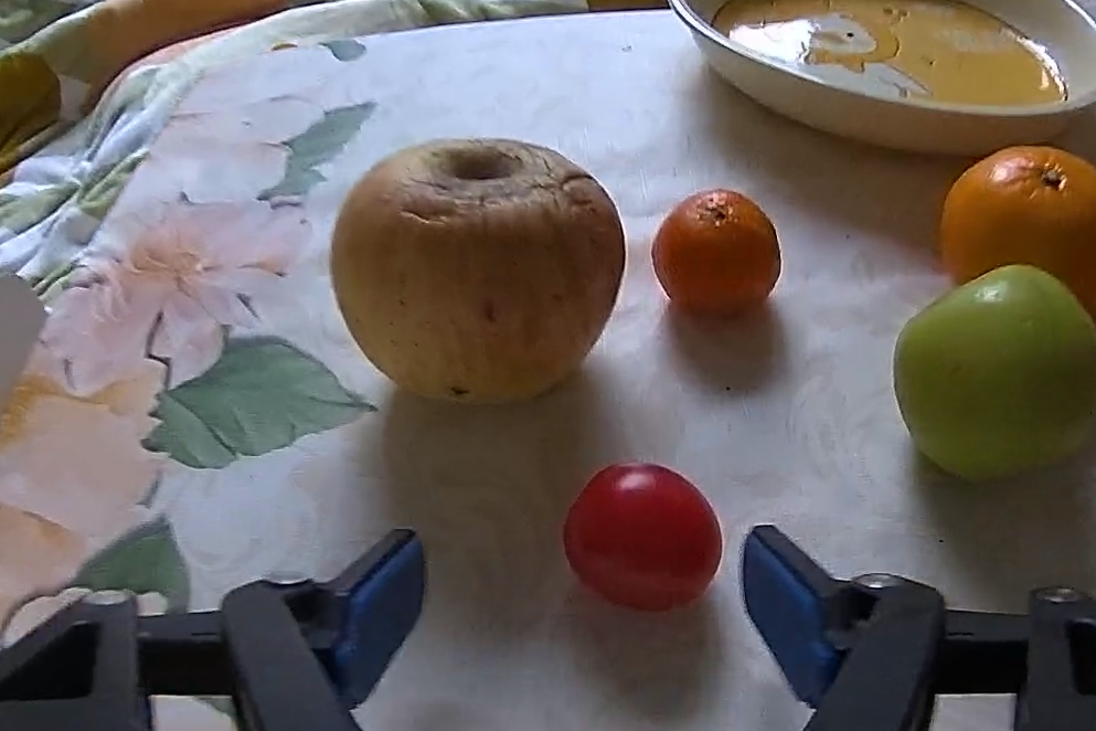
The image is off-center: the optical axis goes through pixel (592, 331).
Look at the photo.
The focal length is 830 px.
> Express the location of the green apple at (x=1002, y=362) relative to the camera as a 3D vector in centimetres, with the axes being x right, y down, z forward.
9.1, 0.1, 16.3
